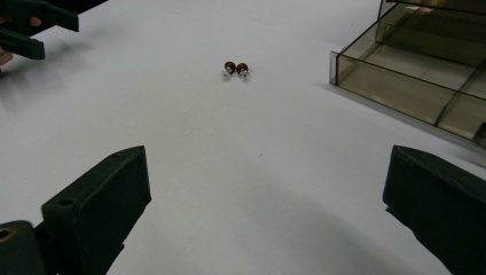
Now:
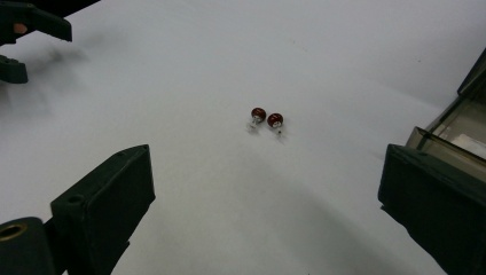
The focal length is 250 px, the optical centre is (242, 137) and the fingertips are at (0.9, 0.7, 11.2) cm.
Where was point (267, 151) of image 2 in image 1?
[237, 93]
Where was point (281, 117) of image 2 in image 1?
[246, 66]
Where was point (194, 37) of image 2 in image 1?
[180, 24]
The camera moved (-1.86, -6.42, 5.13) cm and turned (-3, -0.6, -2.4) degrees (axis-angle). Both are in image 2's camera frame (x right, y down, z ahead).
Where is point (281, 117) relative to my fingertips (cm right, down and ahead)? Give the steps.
In image 1: (246, 66)
Lens distortion: small
Corrected for the turn = (246, 66) rotated by (3, 0.6, 2.4) degrees = (252, 52)
Shift in y = 52 − 117 = -65 px
Pixels from centre = 52 − 137 = -85 px
Depth = (focal length × move down − pixels from centre × move ahead) ÷ shift = (250 × (-6.42) − (-85) × 5.13) ÷ (-65) = (-1605 − (-436.05)) ÷ (-65) = -1168.95 ÷ (-65) = 18.0 cm
Right of the camera = (x − centre x) × depth ÷ focal length = (281 − 242) × 18.0 ÷ 250 = 2.8 cm
Down from the camera = (y − centre y) × depth ÷ focal length = (117 − 137) × 18.0 ÷ 250 = -1.4 cm
Offset = (right, down, depth) − fingertips = (2.8, -1.4, 18.0) − (0.9, 0.7, 11.2) = (1.9, -2.1, 6.8) cm
Between the fingers? no
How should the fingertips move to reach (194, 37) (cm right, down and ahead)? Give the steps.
In image 1: (180, 24)
Lens distortion: small
Corrected for the turn = (180, 24) rotated by (3, 0.6, 2.4) degrees = (186, 6)
Shift in y = 6 − 37 = -31 px
Pixels from centre = 6 − 137 = -131 px
Depth = (focal length × move down − pixels from centre × move ahead) ÷ shift = (250 × (-6.42) − (-131) × 5.13) ÷ (-31) = (-1605 − (-672.03)) ÷ (-31) = -932.97 ÷ (-31) = 30.1 cm
Right of the camera = (x − centre x) × depth ÷ focal length = (194 − 242) × 30.1 ÷ 250 = -5.8 cm
Down from the camera = (y − centre y) × depth ÷ focal length = (37 − 137) × 30.1 ÷ 250 = -12.0 cm
Offset = (right, down, depth) − fingertips = (-5.8, -12.0, 30.1) − (0.9, 0.7, 11.2) = (-6.7, -12.7, 18.9) cm
Between the fingers? no
